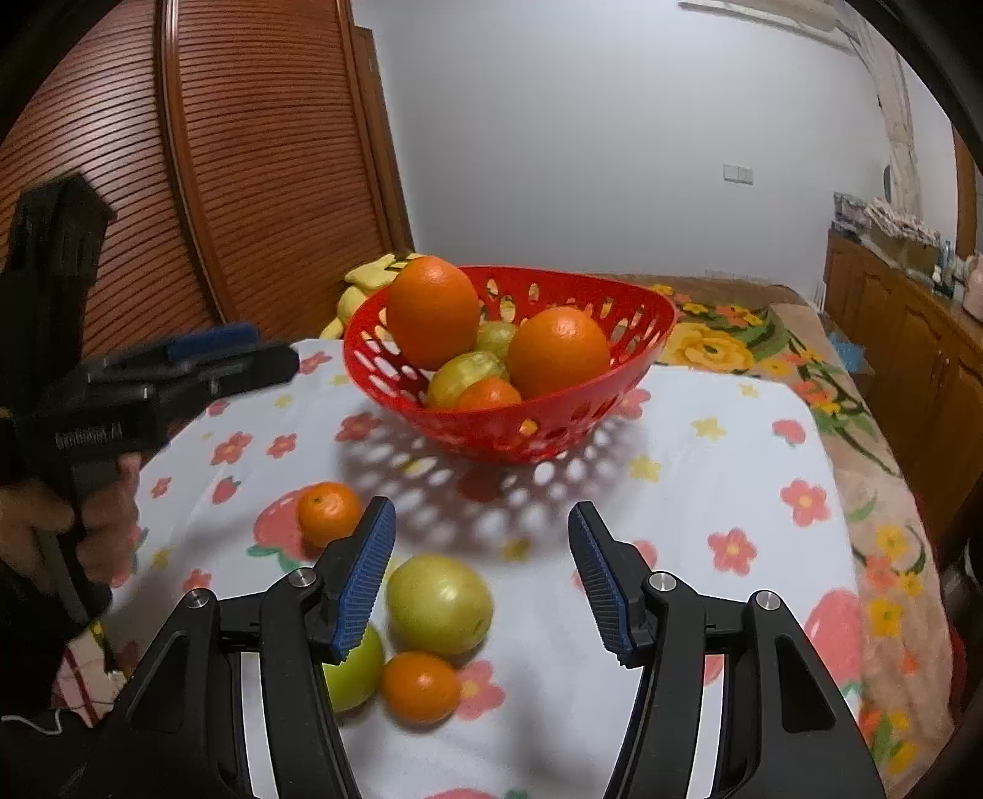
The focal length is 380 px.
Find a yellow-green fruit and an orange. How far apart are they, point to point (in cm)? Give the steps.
Yellow-green fruit: at (469, 367), depth ≈ 27.0 cm
Orange: at (431, 303), depth ≈ 27.1 cm
Offset across the image ≈ 5.6 cm
Depth offset = 27.1 - 27.0 = 0.1 cm
Total distance = √(offset across the image² + depth offset²) = √(5.6² + 0.1²) = 5.6 cm
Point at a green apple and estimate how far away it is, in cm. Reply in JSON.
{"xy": [442, 608], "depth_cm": 14.9}
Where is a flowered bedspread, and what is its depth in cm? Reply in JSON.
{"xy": [773, 342], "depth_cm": 82.9}
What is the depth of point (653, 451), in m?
0.262
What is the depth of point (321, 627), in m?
0.066
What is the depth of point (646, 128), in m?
1.376
